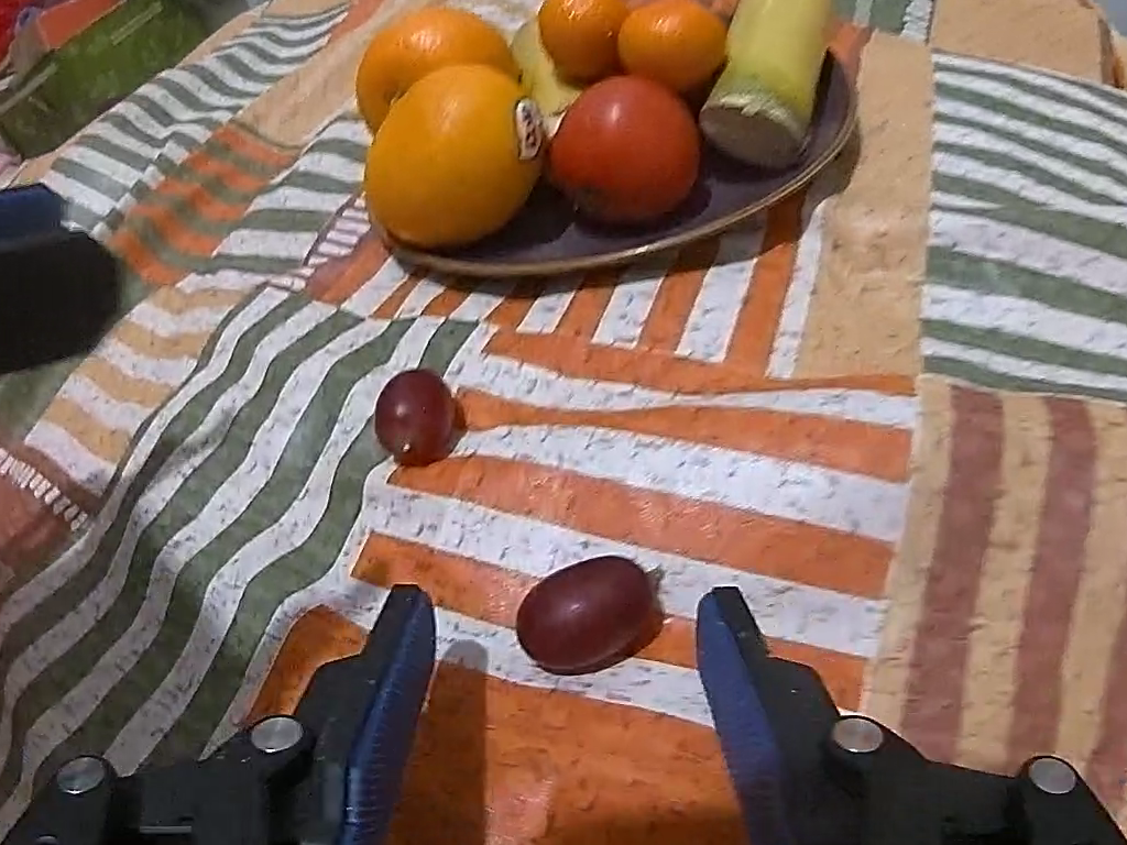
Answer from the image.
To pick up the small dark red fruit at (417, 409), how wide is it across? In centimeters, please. ~2.1 cm
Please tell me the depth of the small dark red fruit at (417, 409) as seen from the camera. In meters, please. ~0.161 m
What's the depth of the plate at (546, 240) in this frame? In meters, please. ~0.215 m
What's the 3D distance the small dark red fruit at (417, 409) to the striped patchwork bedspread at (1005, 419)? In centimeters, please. ~13.6 cm
